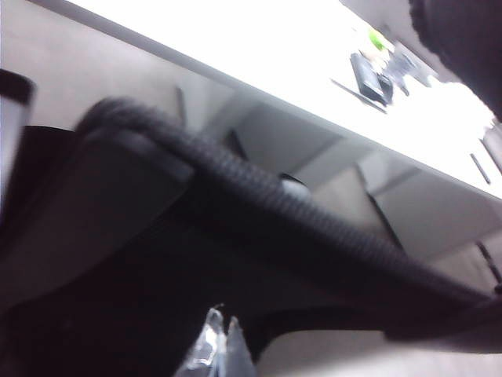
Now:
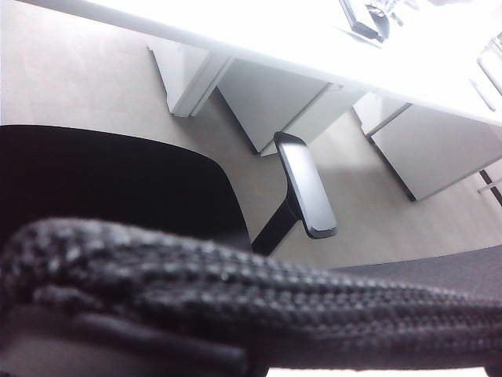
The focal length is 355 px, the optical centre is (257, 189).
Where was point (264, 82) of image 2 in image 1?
[277, 130]
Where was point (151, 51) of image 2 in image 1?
[179, 90]
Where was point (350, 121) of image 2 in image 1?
[355, 178]
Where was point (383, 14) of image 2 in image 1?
[390, 82]
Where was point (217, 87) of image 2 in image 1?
[234, 131]
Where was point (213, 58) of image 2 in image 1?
[236, 101]
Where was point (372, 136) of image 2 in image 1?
[375, 196]
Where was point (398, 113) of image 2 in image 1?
[404, 179]
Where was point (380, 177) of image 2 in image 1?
[377, 235]
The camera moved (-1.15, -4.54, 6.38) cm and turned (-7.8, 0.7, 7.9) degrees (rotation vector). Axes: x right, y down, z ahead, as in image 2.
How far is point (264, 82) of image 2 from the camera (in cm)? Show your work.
Match in image 1: (277, 130)
Lens distortion: small
Corrected for the turn = (277, 130) rotated by (7.8, -0.7, -7.9) degrees = (261, 77)
Disparity in y = 77 − 82 = -5 px, too small to triangulate
Depth by eye ≈ 156.8 cm
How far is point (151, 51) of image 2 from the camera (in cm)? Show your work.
Match in image 1: (179, 90)
Lens distortion: small
Corrected for the turn = (179, 90) rotated by (7.8, -0.7, -7.9) degrees = (154, 48)
Disparity in x = 154 − 151 = 3 px, too small to triangulate
Depth by eye ≈ 165.8 cm
